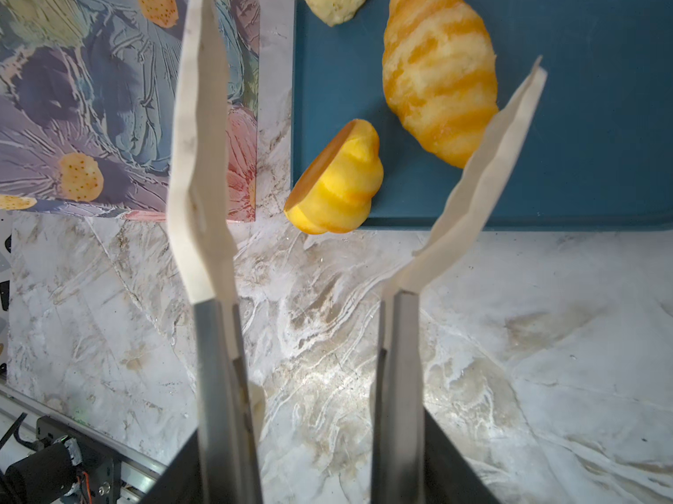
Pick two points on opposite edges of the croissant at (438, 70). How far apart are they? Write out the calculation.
Real size: about 6.8 cm
Endpoints: (383, 71), (495, 69)
Apparent size = sqrt((495 - 383)^2 + (71 - 69)^2) = 112 px
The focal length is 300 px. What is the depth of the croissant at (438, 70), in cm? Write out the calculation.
Distance = focal length * real size / apparent size = 300 * 6.8 / 112 = 18.2 cm
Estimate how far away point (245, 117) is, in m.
0.28
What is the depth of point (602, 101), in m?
0.18
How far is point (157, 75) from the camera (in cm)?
20.2
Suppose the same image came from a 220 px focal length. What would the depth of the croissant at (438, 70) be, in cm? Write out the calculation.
Distance = focal length * real size / apparent size = 220 * 6.8 / 112 = 13.4 cm
